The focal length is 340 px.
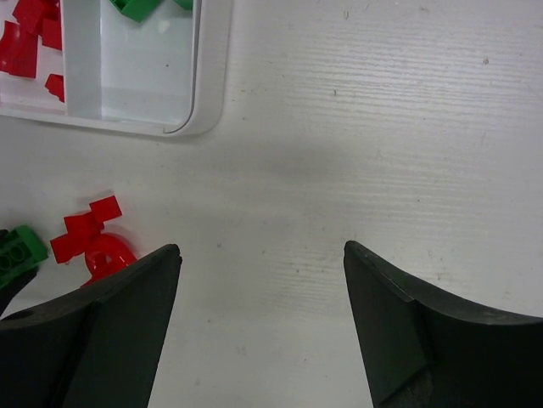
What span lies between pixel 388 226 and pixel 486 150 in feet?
0.244

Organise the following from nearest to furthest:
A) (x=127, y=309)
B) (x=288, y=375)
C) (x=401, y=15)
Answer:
(x=127, y=309) → (x=401, y=15) → (x=288, y=375)

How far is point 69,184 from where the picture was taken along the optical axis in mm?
248

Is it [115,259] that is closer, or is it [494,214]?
[494,214]

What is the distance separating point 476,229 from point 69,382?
0.742ft

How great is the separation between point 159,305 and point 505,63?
0.221 meters

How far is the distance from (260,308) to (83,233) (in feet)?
0.455

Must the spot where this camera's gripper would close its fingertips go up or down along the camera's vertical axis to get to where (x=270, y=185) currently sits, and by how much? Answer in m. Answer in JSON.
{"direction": "up", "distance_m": 0.033}

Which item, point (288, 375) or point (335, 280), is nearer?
point (335, 280)

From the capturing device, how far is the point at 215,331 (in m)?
0.260

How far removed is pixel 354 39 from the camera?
198 millimetres

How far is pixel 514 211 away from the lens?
207mm

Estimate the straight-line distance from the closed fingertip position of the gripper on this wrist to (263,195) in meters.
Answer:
0.084

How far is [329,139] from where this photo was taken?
0.700ft

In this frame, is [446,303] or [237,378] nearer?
[446,303]

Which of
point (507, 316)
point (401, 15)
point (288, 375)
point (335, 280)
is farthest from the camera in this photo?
point (288, 375)

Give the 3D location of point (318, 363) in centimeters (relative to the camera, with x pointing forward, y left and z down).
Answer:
(25.3, -3.4, 11.9)

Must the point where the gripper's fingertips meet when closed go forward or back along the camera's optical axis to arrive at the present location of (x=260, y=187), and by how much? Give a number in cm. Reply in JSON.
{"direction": "forward", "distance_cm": 7.8}

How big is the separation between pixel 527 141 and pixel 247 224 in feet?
0.594

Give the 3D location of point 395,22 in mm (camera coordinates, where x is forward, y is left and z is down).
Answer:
(193, -71, -107)

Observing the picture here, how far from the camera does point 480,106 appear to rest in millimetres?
197

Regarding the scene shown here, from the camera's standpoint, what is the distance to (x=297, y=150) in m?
0.218

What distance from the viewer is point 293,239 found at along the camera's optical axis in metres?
0.233

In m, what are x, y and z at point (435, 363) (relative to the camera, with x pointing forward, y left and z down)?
(0.066, -0.032, 0.031)

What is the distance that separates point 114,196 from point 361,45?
0.196m

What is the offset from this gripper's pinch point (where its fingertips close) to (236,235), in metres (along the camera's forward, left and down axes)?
(0.089, 0.021, 0.001)

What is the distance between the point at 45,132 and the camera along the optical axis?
0.241 metres
